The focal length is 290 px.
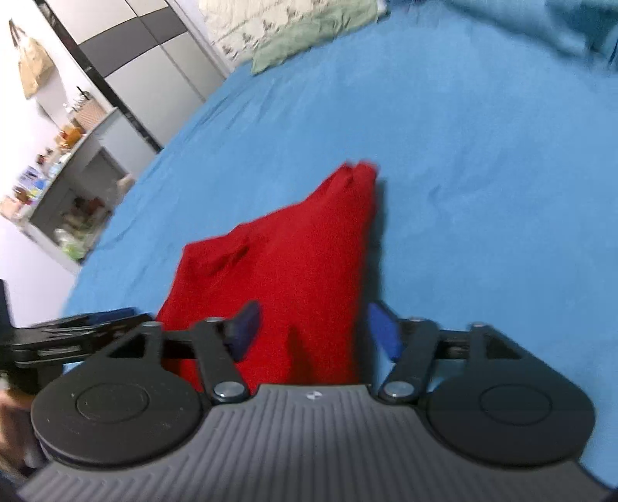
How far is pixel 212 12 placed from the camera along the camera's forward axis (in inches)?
42.84

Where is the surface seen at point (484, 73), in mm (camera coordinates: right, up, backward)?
(230, 235, -284)

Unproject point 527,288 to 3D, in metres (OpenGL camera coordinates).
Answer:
(0.127, -0.023, -0.136)

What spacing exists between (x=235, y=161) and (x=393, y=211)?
1.195 ft

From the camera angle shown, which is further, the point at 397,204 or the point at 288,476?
the point at 397,204

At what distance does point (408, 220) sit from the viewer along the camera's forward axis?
0.707 ft

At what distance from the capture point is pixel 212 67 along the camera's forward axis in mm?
1404

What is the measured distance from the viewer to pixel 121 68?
0.954 meters

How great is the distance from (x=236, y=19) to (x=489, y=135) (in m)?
1.508

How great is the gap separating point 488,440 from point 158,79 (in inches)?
66.70

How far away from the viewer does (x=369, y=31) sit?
735mm

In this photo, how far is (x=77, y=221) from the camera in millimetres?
1007

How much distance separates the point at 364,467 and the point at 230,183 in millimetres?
449

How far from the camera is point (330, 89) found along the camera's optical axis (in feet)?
1.668

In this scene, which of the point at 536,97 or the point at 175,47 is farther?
the point at 175,47

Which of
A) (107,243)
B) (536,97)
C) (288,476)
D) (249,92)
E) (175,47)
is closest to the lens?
(288,476)

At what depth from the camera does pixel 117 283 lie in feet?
1.492

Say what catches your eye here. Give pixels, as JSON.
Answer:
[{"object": "garment", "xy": [294, 263]}]
